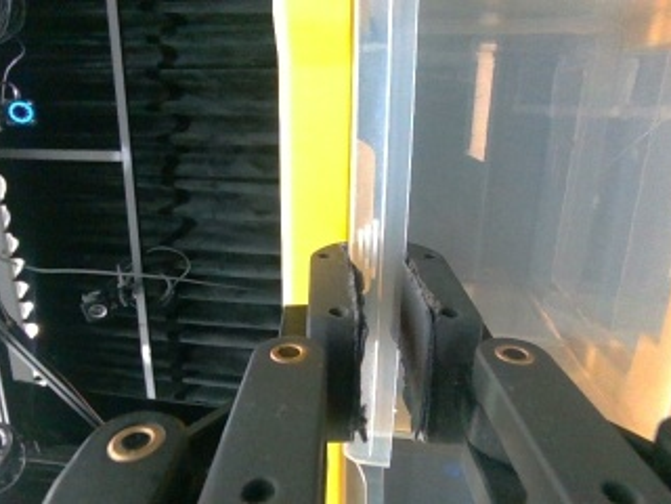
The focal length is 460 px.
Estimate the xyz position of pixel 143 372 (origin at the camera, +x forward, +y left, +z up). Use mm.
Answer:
(2207, 936, -588)

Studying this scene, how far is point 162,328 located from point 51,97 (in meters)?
1.189

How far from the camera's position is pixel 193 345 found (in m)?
2.196

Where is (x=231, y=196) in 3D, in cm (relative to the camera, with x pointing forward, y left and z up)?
(207.5, 47.4, 25.4)

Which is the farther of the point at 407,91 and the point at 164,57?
the point at 164,57

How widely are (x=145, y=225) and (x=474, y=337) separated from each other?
7.393ft

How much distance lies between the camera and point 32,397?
4.515ft

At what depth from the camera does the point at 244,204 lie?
2073 mm

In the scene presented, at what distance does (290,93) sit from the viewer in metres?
0.100

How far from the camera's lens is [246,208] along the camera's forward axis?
2.073 meters

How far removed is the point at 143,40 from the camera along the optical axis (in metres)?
2.009

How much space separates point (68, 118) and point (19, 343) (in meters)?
1.235

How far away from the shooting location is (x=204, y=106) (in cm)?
202.6

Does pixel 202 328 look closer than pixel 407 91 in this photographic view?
No

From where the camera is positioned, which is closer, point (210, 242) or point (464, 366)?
point (464, 366)

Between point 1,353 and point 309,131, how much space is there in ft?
5.124

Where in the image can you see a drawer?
(376, 211)

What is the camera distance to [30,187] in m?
2.166
